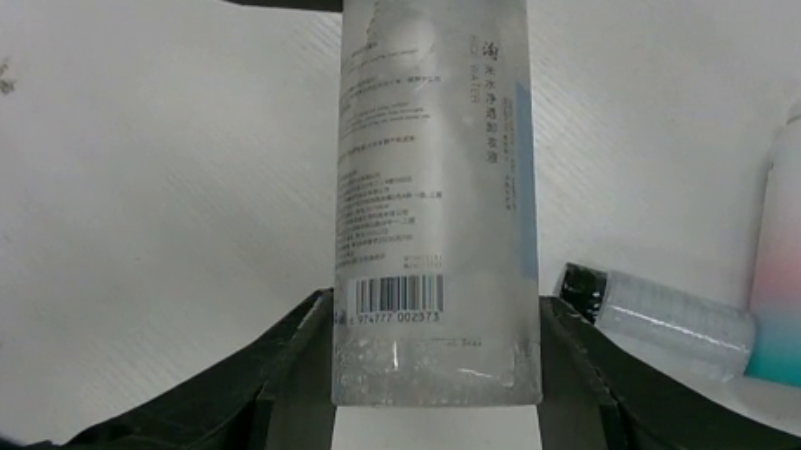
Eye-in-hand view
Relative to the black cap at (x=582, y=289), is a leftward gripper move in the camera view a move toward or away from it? away from
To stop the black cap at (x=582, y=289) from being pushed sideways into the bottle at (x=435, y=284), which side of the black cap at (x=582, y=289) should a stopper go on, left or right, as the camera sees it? left
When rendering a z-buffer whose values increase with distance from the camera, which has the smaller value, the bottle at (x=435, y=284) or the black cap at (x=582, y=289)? the bottle
